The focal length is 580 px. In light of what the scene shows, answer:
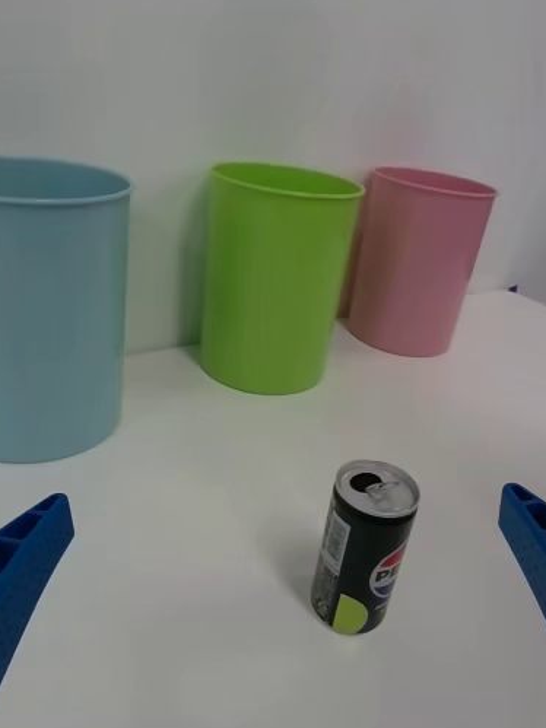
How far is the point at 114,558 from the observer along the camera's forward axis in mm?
413

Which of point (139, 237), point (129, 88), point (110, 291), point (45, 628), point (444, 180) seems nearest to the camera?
point (45, 628)

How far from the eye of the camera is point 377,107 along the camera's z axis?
0.705m

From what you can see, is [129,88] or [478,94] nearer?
[129,88]

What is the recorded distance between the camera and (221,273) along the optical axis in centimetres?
59.1

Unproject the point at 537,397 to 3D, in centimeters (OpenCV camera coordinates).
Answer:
(33.1, 4.2, 70.6)

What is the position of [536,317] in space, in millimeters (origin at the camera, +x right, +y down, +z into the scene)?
(452, -80, 965)

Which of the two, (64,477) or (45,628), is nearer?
(45,628)

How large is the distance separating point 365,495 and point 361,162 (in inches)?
20.51

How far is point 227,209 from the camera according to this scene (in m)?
0.556

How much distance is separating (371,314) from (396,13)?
366 millimetres

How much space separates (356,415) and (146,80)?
0.398 m

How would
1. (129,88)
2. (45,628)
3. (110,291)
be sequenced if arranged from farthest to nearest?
1. (129,88)
2. (110,291)
3. (45,628)

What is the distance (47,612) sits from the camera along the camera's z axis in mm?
368

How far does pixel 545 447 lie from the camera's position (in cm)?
60.6

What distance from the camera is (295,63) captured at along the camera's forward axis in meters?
0.618

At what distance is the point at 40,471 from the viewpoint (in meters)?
0.482

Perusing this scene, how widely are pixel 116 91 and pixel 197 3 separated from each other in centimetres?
11.6

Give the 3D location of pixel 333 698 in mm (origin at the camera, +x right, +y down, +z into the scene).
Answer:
(35, 192, 333)

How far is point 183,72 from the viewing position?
1.832 ft

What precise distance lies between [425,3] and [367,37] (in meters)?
0.095

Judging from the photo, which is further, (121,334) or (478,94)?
(478,94)

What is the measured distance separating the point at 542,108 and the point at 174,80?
24.76 inches
